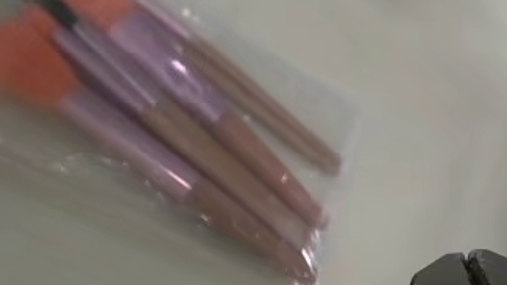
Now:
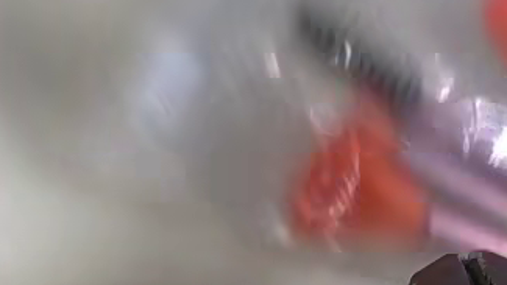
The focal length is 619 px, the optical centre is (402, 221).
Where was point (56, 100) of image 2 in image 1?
out of view
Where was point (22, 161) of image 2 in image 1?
out of view
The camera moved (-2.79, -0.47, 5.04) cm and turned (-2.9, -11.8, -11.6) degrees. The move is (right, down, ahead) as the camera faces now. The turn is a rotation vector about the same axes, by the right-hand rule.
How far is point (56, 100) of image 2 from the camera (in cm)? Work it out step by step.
Match in image 1: out of view, so can't triangulate
Depth by eye ≈ 10.5 cm
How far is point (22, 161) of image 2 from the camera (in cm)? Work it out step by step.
Match in image 1: out of view, so can't triangulate
Depth by eye ≈ 10.0 cm
